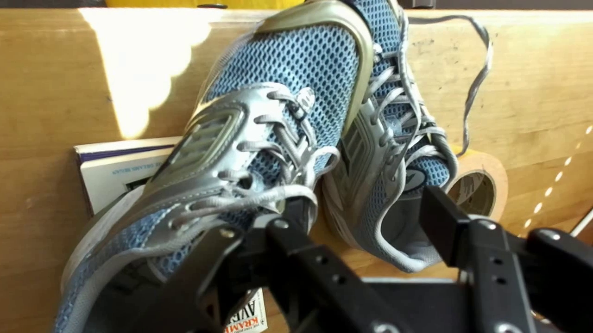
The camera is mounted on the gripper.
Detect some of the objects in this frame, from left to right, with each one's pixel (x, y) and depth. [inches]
white book: [104, 180]; 8.9 in
masking tape roll: [480, 186]; 15.4 in

